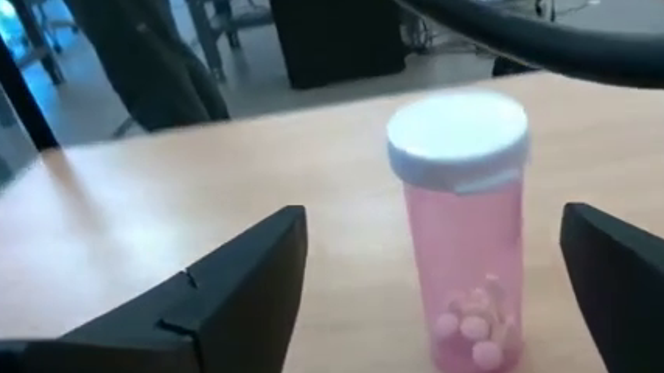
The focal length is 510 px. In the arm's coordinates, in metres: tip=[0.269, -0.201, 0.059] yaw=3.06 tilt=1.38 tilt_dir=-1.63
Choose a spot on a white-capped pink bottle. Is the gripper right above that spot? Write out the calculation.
White-capped pink bottle: pixel (457, 132)
Spot straight below the gripper: (446, 230)
Offset right in the picture ≈ 0.003 m
Offset up in the picture ≈ -0.006 m (as if seen from straight overhead; perspective puts the point's pixel above the landing spot)
Picture right, in the arm's axes = (cos(yaw), sin(yaw)) = (cos(3.06), sin(3.06)) = (-0.997, 0.082)
Picture up, in the arm's axes = (-sin(yaw), cos(yaw)) = (-0.082, -0.997)
Move = offset right × picture right + offset up × picture up = 0.003 × (-0.997, 0.082) + (-0.006) × (-0.082, -0.997) = (-0.002, 0.006) m
New position = tip + move = (0.269, -0.201) + (-0.002, 0.006) = (0.267, -0.195) m
Distance to move = √((-0.002)² + 0.006²) = 0.006 m
Lined up (within 0.02 m)? 0.006 < 0.02, so yes
